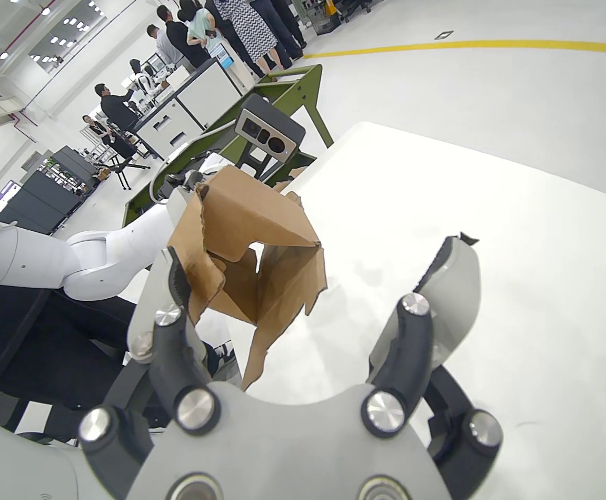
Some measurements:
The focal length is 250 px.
Query: Give an estimate of the distance between pixel <50, 439> and the carton located at <258, 231>. In feet, please.
Result: 3.7
Query: distance pixel <344, 439> and pixel <427, 12>
In feet, please.
Result: 12.0
Query: Range to pixel <82, 92>, in feet?
Result: 13.5
Query: What's the distance from my viewpoint to the carton located at <258, 231>, in feet?
Result: 0.5
